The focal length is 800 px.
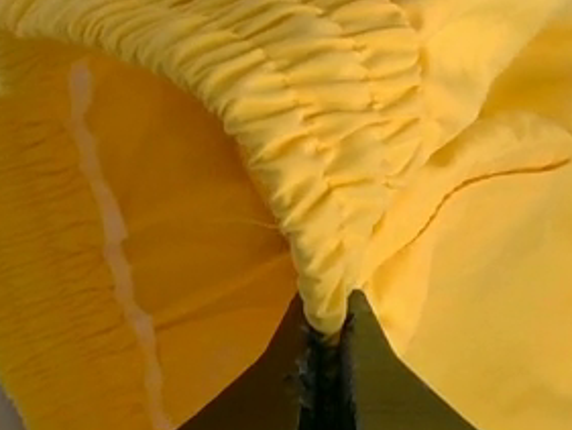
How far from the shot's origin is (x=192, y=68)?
0.142 metres

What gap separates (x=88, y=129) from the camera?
24.3cm

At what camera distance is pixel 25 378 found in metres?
0.255

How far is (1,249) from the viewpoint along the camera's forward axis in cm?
25.1

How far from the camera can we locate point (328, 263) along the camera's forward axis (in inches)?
5.21

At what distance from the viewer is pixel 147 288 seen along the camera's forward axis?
24.5 centimetres

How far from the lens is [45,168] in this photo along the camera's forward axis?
0.810 ft

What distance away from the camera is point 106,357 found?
9.84 inches

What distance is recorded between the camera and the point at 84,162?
0.246 m
